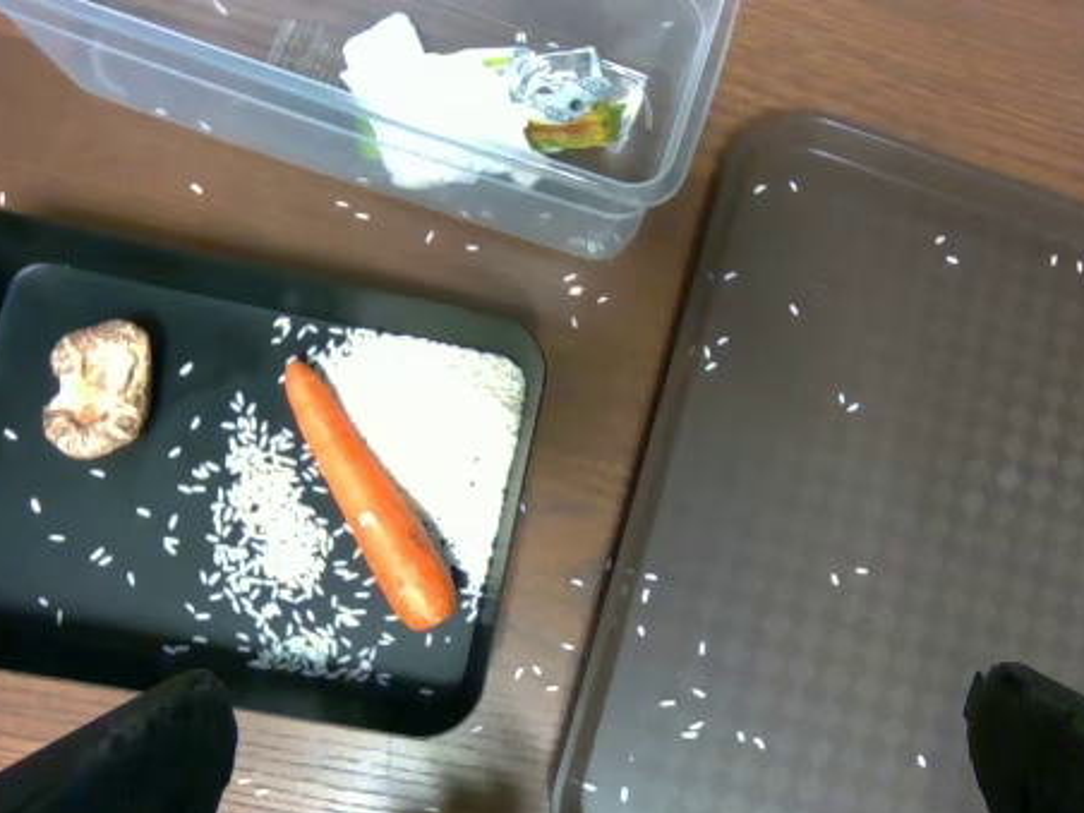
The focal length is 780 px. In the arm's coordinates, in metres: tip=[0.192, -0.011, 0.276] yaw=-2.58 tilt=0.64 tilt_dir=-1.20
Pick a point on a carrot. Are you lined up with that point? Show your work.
Carrot: pixel (392, 536)
Spot straight below the gripper: (517, 601)
Offset right in the picture ≈ -0.057 m
Offset up in the picture ≈ 0.029 m
Picture right, in the arm's axes = (cos(yaw), sin(yaw)) = (cos(-2.58), sin(-2.58)) = (-0.846, -0.533)
Picture up, in the arm's axes = (-sin(yaw), cos(yaw)) = (0.533, -0.846)
Move = offset right * picture right + offset up * picture up = -0.057 * (-0.846, -0.533) + 0.029 * (0.533, -0.846) = (0.064, 0.006) m
Target = tip + move = (0.192, -0.011) + (0.064, 0.006) = (0.256, -0.005) m
Length of the move = sqrt(0.064^2 + 0.006^2) = 0.064 m
Lined up (within 0.02 m)? 0.064 >= 0.02, so no
